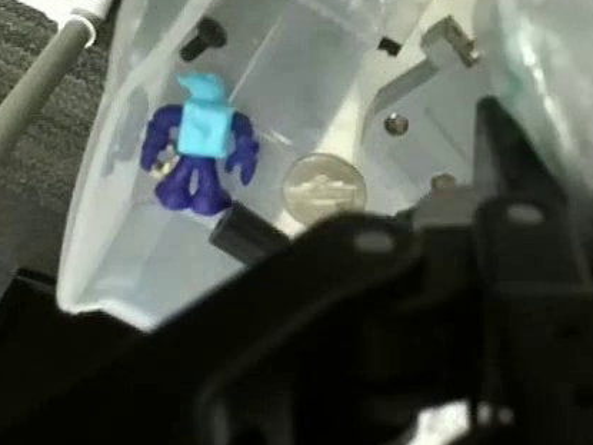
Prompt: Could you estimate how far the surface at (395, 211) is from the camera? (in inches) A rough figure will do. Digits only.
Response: 10

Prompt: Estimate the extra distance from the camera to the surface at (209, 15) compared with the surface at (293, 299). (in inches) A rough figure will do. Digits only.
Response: 5

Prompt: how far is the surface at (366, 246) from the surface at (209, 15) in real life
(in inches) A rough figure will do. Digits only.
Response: 5

